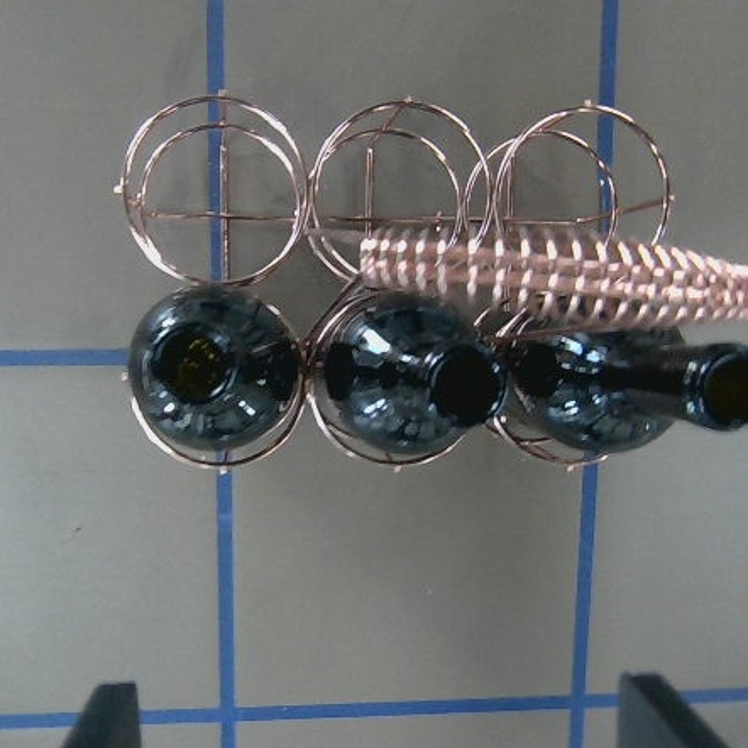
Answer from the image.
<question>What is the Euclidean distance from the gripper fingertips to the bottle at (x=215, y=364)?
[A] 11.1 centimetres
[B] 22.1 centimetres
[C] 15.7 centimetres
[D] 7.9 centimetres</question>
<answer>[A]</answer>
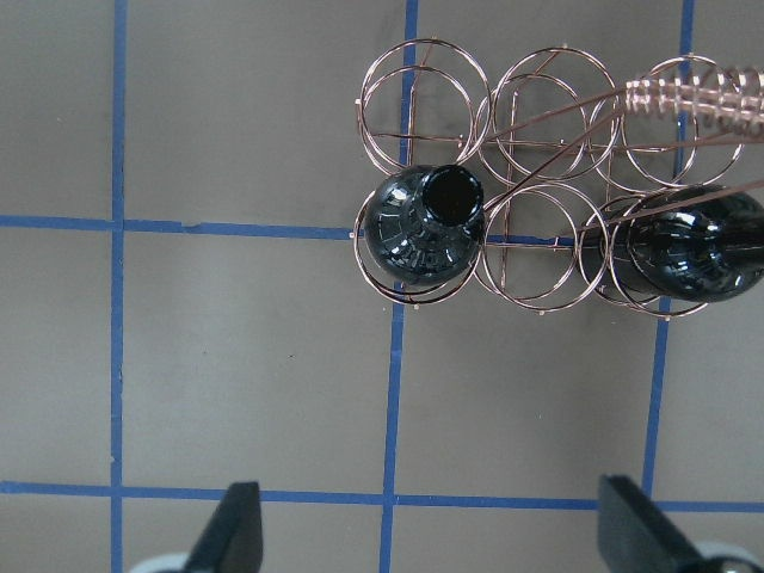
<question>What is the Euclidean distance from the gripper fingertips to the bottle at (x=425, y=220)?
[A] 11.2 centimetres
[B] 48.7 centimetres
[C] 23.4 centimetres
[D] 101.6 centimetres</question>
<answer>[A]</answer>
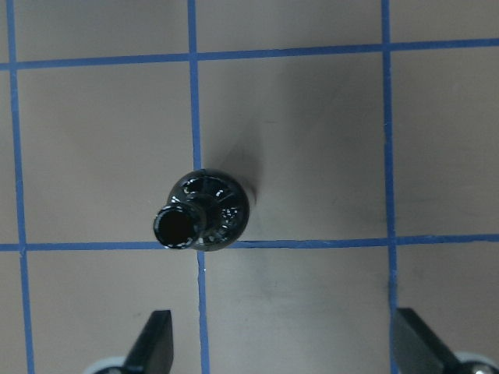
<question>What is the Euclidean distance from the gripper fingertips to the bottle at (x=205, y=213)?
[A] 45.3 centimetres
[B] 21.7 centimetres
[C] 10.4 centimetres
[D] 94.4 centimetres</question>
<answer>[C]</answer>
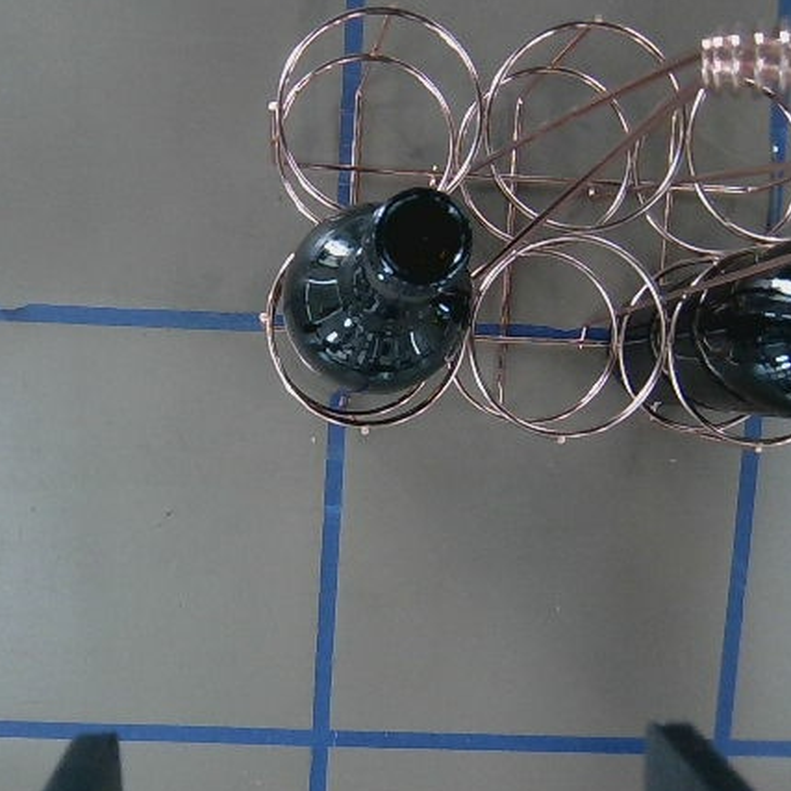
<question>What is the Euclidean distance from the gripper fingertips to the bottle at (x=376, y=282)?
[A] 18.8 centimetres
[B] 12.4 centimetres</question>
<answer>[B]</answer>
